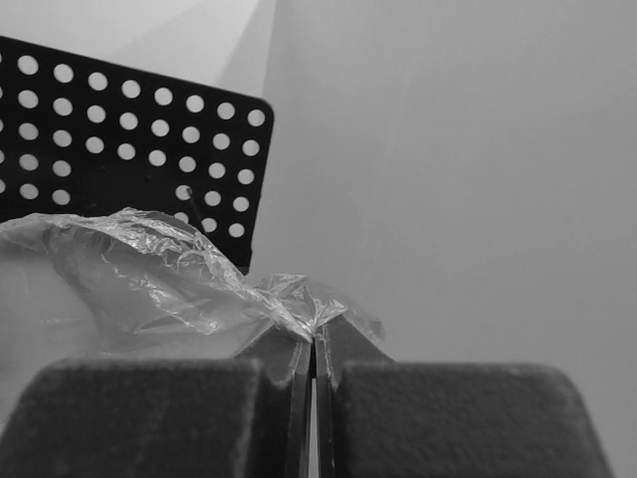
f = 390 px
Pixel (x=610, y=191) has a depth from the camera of 0.504 m.
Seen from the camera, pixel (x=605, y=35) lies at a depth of 0.496 m.
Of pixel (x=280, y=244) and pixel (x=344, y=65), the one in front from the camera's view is pixel (x=344, y=65).
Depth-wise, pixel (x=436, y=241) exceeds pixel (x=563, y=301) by 0.128 m.
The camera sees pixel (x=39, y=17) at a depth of 0.777 m.
